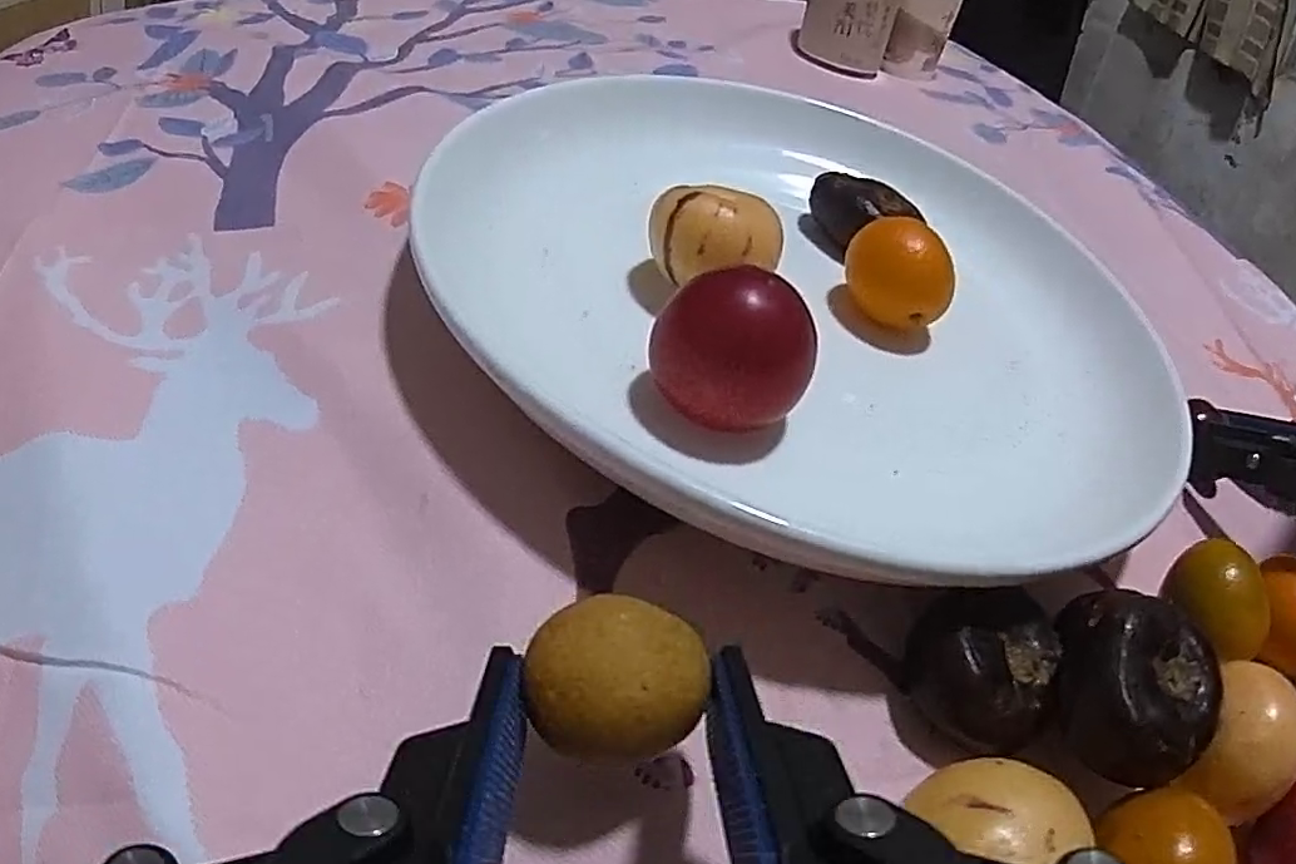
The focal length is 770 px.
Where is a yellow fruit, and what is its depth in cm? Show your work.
Pixel: (613, 684)
Edges: (523, 678), (708, 678)
Size in the image = 708 − 523 = 185 px
Actual size ≈ 2.8 cm
Distance from the camera = focal length × actual size ÷ size in the image = 770 × 2.8 ÷ 185 = 11.7 cm
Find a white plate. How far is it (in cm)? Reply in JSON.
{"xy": [1024, 445], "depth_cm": 21.3}
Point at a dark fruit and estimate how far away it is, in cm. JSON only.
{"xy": [1142, 684], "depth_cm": 12.1}
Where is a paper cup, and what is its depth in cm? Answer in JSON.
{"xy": [926, 15], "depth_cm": 47.1}
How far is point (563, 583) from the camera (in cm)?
16.3
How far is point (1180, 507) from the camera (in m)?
0.221
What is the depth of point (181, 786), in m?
0.111
